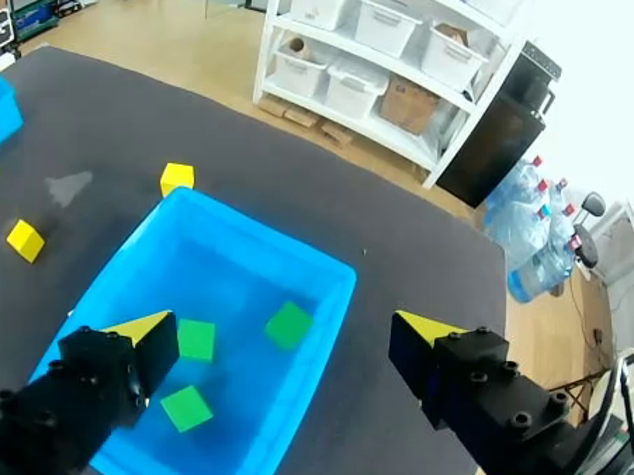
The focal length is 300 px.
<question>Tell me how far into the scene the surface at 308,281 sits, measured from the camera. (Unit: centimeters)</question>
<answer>25.9 centimeters</answer>
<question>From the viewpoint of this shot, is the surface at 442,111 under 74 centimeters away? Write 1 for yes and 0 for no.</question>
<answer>0</answer>
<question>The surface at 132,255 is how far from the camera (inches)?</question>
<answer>7.9 inches</answer>
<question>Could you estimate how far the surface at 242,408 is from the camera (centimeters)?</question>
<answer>21.4 centimeters</answer>
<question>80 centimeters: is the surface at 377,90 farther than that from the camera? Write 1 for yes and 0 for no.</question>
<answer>1</answer>
